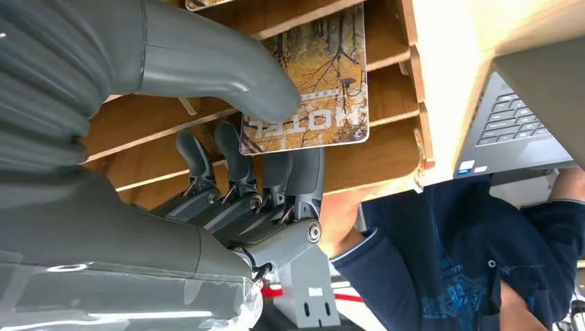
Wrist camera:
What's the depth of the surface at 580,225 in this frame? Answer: roughly 694 mm
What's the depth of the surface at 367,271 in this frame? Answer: roughly 543 mm
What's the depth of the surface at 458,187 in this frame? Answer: roughly 689 mm
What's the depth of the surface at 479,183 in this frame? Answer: roughly 714 mm
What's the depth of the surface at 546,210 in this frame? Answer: roughly 736 mm
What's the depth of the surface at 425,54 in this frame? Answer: roughly 247 mm
